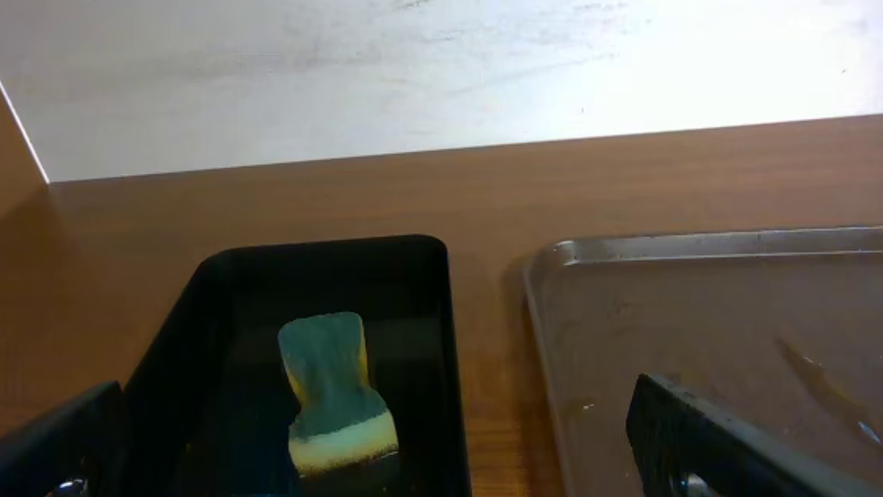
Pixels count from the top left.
Question: Fingertips to the wet metal tray at (737, 312): how far (mm)? No need to be exact. Say it as you would aloud.
Answer: Three hundred twenty-eight millimetres.

